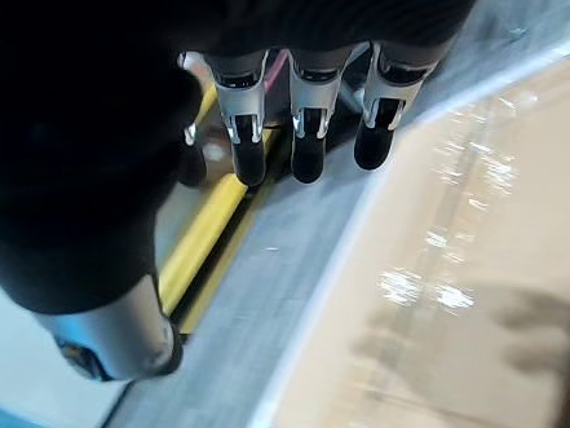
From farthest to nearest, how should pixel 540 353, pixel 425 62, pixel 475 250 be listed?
1. pixel 475 250
2. pixel 540 353
3. pixel 425 62

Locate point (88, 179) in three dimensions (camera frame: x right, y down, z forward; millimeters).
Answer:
(-28, -5, 56)

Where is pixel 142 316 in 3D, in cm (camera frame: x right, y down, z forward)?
(-3.1, 2.2, 8.4)

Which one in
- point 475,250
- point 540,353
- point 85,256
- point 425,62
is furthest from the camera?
point 475,250

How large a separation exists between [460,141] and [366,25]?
0.645ft

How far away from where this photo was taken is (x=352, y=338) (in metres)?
0.21

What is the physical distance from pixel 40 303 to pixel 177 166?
35 millimetres

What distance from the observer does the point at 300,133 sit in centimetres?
17.2

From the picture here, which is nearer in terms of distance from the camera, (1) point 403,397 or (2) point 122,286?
(2) point 122,286

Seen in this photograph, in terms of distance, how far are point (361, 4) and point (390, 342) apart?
162 mm

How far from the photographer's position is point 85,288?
67 millimetres

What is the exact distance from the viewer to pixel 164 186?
0.07 metres

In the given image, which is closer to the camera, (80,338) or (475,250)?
(80,338)

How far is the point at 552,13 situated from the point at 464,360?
4.305 feet

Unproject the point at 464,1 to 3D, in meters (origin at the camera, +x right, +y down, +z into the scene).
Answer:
(0.034, -0.040, 0.077)

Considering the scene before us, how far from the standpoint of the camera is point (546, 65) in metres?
0.22

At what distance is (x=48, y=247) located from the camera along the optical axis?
0.195 feet

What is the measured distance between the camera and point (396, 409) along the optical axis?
165mm

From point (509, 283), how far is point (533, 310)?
0.02 m

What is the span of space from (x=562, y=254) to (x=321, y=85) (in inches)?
4.53

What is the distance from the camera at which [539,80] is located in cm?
22.0

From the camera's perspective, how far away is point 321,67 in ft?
0.43

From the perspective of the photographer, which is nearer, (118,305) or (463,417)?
(118,305)
